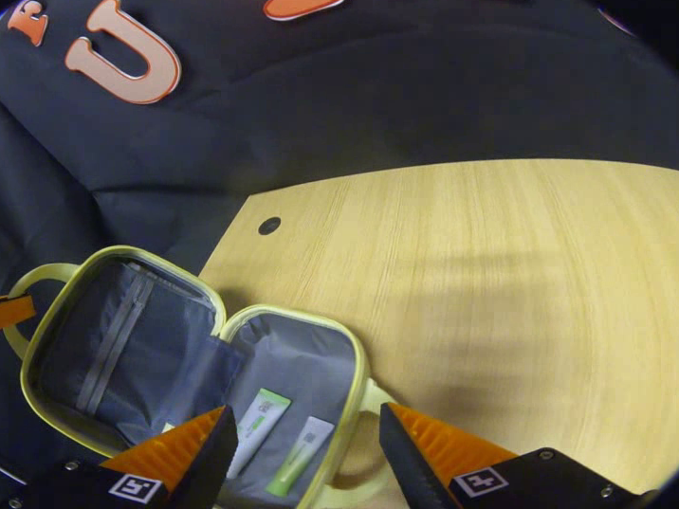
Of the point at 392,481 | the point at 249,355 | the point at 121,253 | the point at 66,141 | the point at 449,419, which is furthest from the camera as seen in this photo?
the point at 66,141

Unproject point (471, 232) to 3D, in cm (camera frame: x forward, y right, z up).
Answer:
(43.9, 20.4, 4.1)

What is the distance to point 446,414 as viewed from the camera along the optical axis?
281mm

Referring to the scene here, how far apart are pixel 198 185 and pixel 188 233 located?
0.20 meters

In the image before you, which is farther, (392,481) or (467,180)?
(467,180)

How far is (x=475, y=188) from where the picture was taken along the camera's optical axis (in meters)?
0.50

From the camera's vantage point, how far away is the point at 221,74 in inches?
16.01

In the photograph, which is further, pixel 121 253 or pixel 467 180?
pixel 467 180

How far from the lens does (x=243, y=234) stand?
669 millimetres

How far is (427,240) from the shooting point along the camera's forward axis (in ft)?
1.52

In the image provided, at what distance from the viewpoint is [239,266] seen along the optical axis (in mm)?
594

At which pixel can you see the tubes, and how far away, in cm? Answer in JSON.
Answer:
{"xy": [262, 418], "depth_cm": 30.6}

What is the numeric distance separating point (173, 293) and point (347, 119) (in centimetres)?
42.3

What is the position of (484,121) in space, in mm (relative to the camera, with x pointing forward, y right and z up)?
(417, 243, 249)

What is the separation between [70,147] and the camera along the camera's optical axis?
490 millimetres

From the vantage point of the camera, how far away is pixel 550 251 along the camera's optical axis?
36.2cm

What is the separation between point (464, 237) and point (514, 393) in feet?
0.86

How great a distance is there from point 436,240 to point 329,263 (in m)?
0.18
